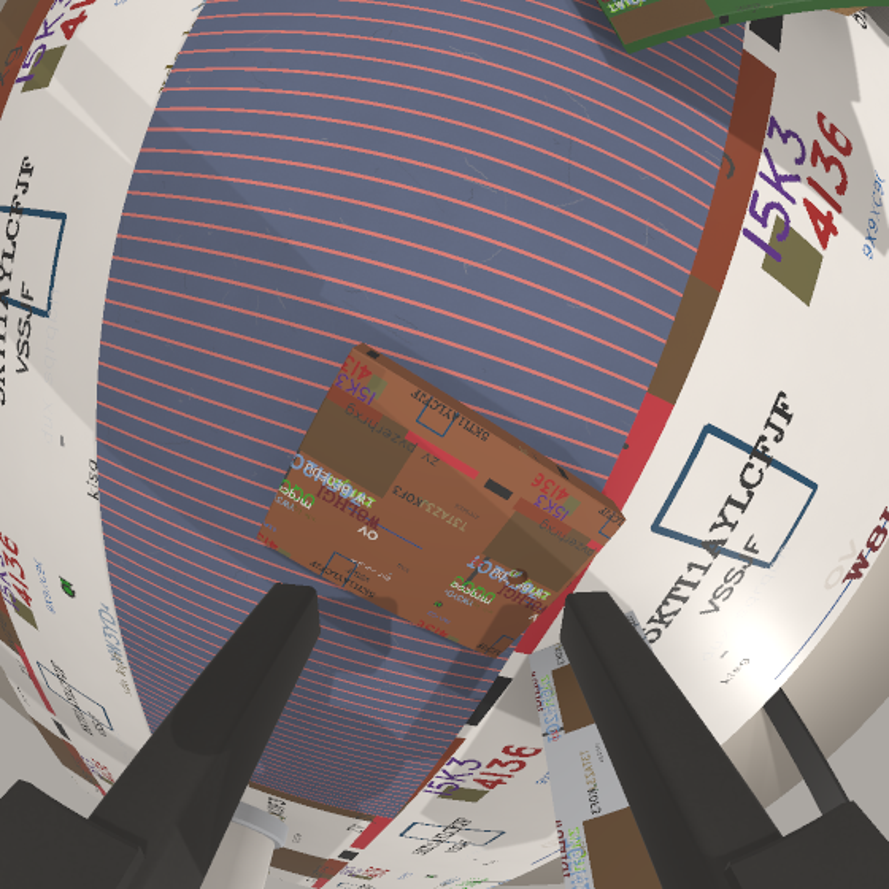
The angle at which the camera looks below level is 70 deg.
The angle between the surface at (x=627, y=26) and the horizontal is 36 deg.
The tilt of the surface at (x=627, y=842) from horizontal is 90 deg.
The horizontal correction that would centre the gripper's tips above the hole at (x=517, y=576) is 3 cm.
